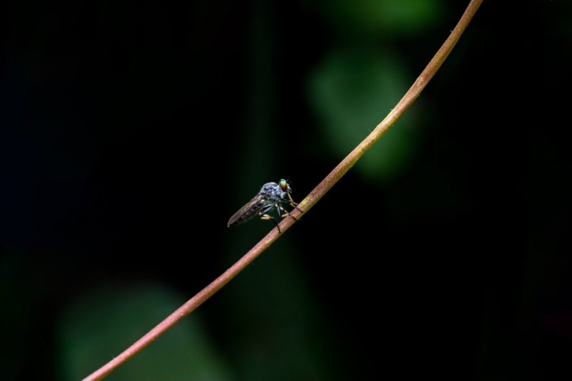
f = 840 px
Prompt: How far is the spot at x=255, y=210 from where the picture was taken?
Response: 14.0 cm

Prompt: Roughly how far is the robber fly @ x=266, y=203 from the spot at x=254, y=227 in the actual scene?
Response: 1.1 cm

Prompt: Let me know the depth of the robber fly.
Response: 13.9 cm

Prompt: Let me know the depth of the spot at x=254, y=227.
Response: 14.9 cm

